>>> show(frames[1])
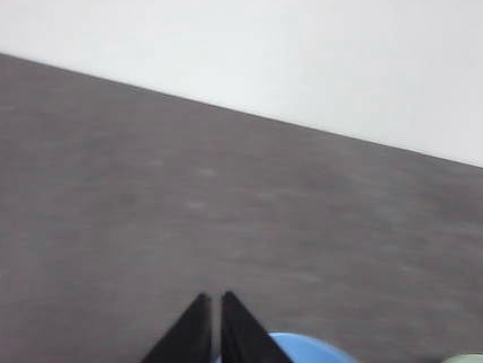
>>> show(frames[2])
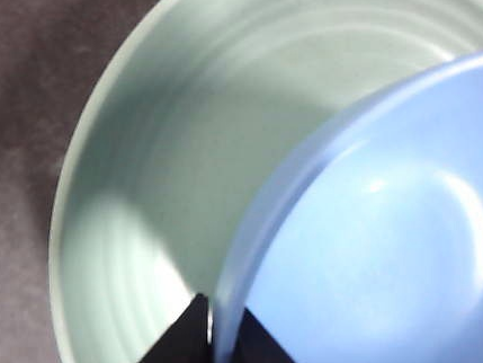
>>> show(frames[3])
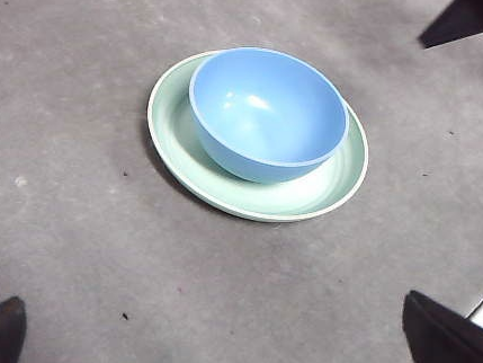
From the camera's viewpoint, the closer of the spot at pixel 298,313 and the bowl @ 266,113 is the spot at pixel 298,313.
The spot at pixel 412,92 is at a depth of 57.9 centimeters.
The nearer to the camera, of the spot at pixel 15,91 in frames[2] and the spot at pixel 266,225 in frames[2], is the spot at pixel 266,225 in frames[2].
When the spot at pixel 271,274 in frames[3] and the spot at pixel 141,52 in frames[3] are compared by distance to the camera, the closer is the spot at pixel 271,274 in frames[3].
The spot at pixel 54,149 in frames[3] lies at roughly 41.3 centimeters from the camera.
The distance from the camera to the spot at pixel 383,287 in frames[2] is 16.9 centimeters.
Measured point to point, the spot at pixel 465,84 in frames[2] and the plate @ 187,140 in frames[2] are 7.8 centimeters apart.
